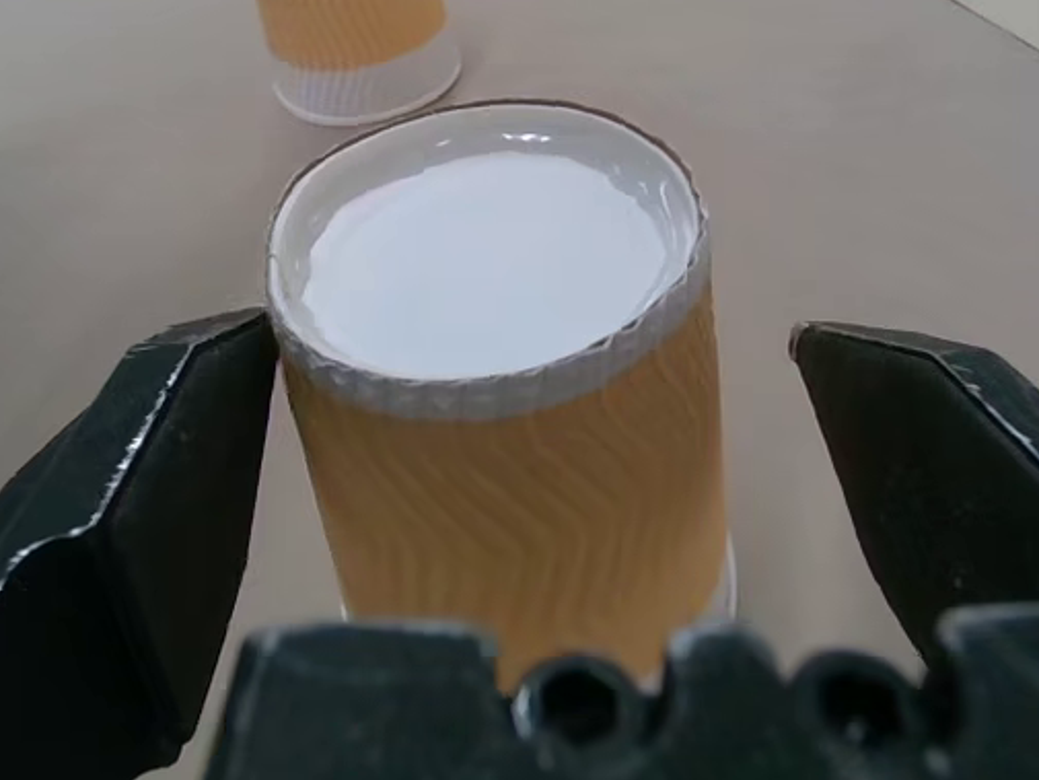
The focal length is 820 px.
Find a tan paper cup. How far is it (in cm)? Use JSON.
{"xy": [492, 299], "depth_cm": 8.7}
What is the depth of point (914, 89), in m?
0.251
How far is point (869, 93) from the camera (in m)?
0.252
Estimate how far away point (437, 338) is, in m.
0.082
